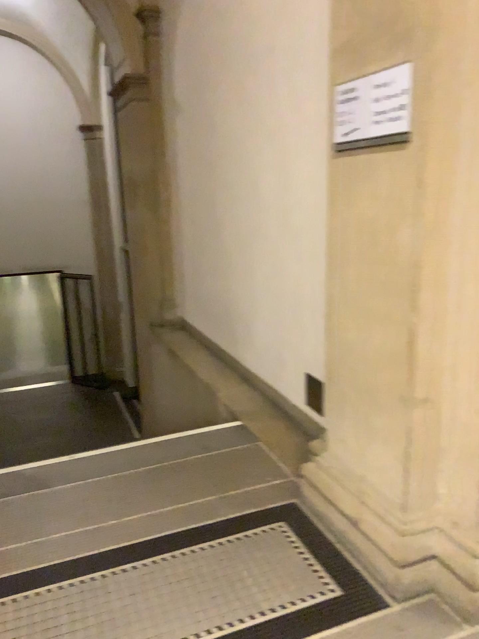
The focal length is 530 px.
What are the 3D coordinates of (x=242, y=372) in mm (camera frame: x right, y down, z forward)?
(12, 429, 4195)

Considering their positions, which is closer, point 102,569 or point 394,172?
point 394,172

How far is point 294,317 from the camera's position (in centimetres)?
319

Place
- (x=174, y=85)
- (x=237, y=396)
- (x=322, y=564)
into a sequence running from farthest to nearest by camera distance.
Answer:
(x=174, y=85) → (x=237, y=396) → (x=322, y=564)

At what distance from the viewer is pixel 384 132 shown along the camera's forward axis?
176 cm

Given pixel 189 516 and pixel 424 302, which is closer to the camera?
pixel 424 302

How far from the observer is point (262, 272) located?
355 cm

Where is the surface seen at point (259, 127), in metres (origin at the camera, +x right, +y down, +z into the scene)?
(0.12, -1.19, 3.33)

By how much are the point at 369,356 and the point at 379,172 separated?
2.21 feet

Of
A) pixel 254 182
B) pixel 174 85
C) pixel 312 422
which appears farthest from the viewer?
pixel 174 85

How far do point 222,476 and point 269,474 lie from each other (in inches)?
9.7

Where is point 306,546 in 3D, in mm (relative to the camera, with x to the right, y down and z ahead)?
(274, 947, 2197)

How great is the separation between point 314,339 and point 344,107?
132cm

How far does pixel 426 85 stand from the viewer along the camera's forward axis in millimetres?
1634

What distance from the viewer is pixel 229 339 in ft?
14.2

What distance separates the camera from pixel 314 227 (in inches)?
111

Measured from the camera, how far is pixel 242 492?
2596 mm

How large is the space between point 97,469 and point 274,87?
2.36 m

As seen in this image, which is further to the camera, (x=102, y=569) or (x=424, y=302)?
(x=102, y=569)

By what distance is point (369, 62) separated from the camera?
70.9 inches

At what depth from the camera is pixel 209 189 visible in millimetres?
4344

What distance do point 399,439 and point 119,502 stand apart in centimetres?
139

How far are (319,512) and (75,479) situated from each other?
1.29 m
